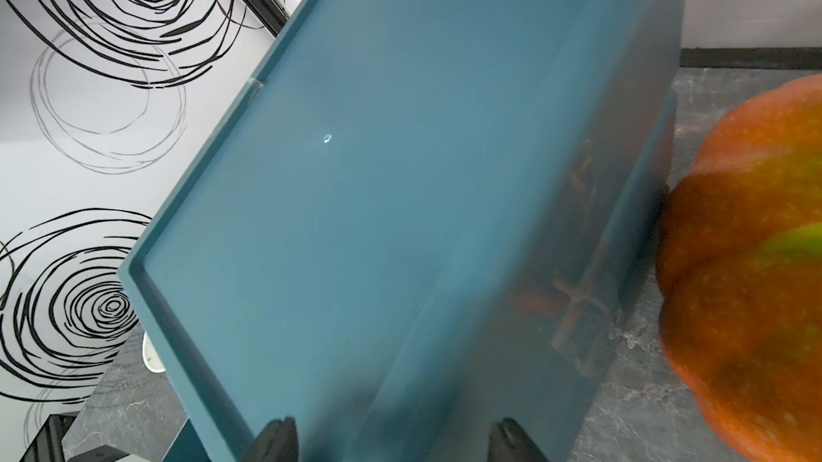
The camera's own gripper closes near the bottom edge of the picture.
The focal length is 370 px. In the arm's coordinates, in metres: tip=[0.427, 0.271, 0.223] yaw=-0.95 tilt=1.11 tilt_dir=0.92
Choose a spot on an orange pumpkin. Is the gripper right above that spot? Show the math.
Orange pumpkin: pixel (799, 257)
Spot straight below the gripper: (394, 437)
Offset right in the picture ≈ 0.121 m
Offset up in the picture ≈ 0.057 m
Picture right, in the arm's axes = (cos(yaw), sin(yaw)) = (cos(-0.95), sin(-0.95)) = (0.582, -0.813)
Picture up, in the arm's axes = (-sin(yaw), cos(yaw)) = (0.813, 0.582)
Move = offset right × picture right + offset up × picture up = 0.121 × (0.582, -0.813) + 0.057 × (0.813, 0.582) = (0.117, -0.065) m
Goal = tip + move = (0.427, 0.271) + (0.117, -0.065) = (0.544, 0.206) m
Length of the move = √(0.117² + (-0.065)²) = 0.134 m
Lined up (within 0.02 m)? 0.134 ≥ 0.02, so no
